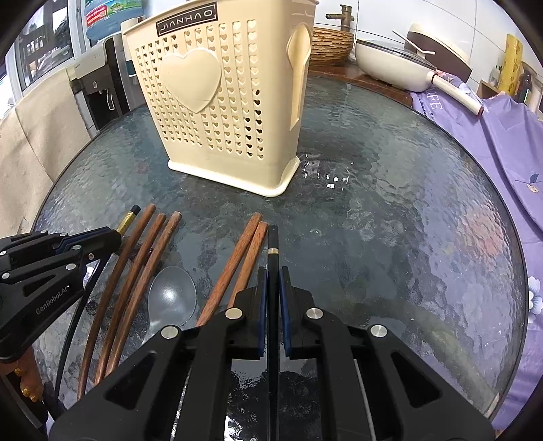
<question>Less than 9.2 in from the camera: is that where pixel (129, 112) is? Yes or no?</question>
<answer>no</answer>
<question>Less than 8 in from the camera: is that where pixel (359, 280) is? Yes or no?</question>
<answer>yes</answer>
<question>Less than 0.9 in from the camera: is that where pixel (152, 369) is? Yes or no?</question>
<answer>no</answer>
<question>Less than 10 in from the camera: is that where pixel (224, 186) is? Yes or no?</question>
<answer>yes</answer>
